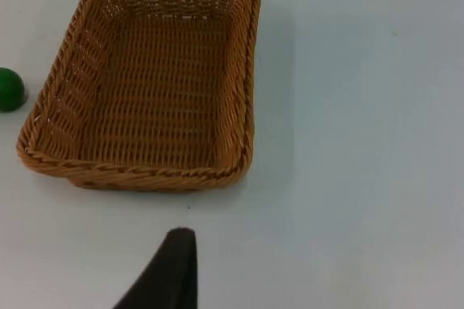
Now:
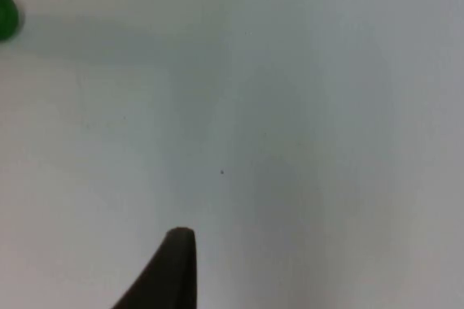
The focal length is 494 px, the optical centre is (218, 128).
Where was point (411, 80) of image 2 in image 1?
[342, 137]
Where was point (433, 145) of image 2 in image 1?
[365, 182]
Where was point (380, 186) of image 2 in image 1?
[325, 214]
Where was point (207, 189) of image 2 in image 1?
[177, 222]
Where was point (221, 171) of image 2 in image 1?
[190, 208]
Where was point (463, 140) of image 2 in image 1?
[389, 178]
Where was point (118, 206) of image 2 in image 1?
[98, 238]
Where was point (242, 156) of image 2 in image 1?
[207, 196]
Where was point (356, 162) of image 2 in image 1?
[304, 197]
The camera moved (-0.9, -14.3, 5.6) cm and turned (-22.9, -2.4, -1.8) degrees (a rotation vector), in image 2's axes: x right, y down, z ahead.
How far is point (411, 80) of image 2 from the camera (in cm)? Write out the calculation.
In image 1: (342, 137)
Lens distortion: small
Without the rotation = (342, 137) rotated by (22.9, 2.4, 1.8) degrees = (378, -67)
Shift in y = -67 - 80 = -147 px
Pixels from centre = -67 - 128 = -195 px
Depth = (focal length * move down - pixels from centre * move ahead) / shift = (494 * (-14.3) - (-195) * 5.6) / (-147) = (-7064.2 - (-1092)) / (-147) = -5972.2 / (-147) = 40.6 cm
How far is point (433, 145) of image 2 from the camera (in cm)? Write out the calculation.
In image 1: (365, 182)
Lens distortion: small
Without the rotation = (365, 182) rotated by (22.9, 2.4, 1.8) degrees = (395, -15)
Shift in y = -15 - 145 = -160 px
Pixels from centre = -15 - 128 = -143 px
Depth = (focal length * move down - pixels from centre * move ahead) / shift = (494 * (-14.3) - (-143) * 5.6) / (-160) = (-7064.2 - (-800.8)) / (-160) = -6263.4 / (-160) = 39.1 cm
